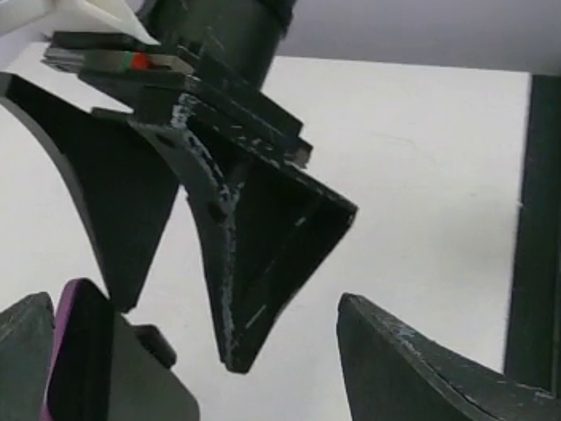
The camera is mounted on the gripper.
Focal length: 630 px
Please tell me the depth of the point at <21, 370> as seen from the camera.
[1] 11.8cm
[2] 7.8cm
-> [1] 11.8cm
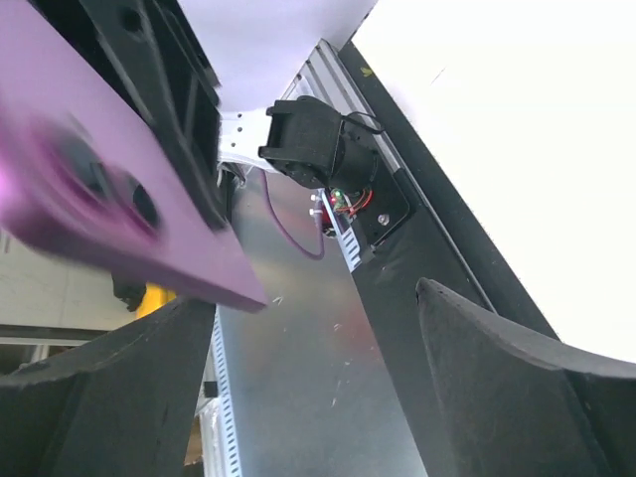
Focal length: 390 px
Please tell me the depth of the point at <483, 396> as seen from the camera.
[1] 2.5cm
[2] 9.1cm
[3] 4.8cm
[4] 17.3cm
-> [2] 9.1cm
